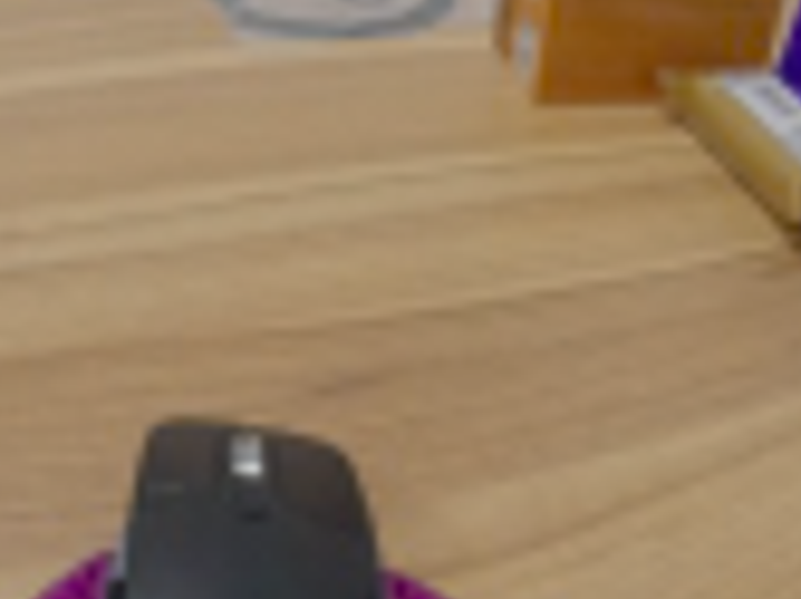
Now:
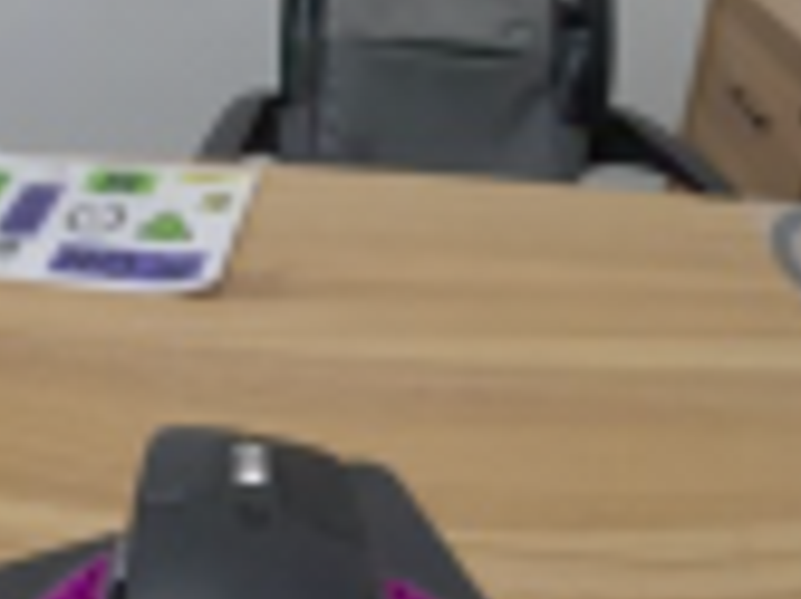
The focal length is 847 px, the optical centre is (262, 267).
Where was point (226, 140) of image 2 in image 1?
out of view
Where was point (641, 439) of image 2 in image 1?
out of view
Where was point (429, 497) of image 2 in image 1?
out of view
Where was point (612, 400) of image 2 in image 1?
out of view
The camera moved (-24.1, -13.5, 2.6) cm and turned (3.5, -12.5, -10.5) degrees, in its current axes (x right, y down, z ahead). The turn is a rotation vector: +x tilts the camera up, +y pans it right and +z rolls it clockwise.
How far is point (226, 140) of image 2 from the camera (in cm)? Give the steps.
In image 1: out of view, so can't triangulate
Estimated depth: about 90.4 cm
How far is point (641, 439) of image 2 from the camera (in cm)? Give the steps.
In image 1: out of view, so can't triangulate
Estimated depth: about 38.1 cm
